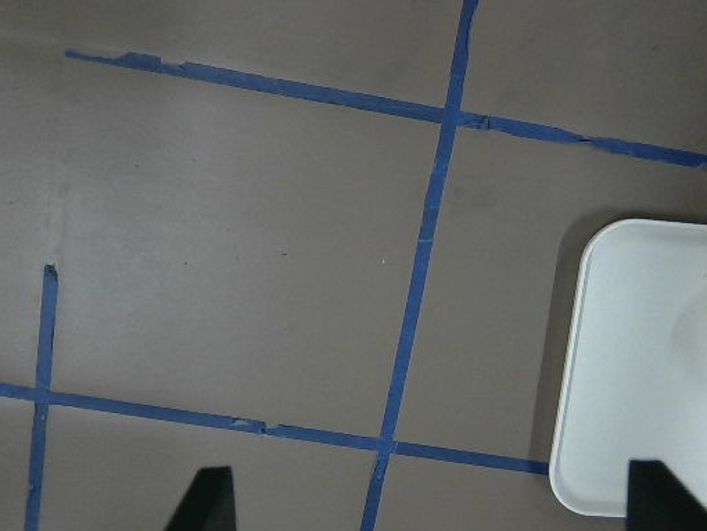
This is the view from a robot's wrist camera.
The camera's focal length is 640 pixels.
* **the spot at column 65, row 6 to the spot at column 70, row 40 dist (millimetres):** 21
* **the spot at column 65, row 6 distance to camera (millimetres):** 403
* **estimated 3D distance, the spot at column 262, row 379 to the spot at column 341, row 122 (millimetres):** 186
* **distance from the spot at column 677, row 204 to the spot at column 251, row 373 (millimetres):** 316
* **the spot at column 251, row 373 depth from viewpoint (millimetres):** 458
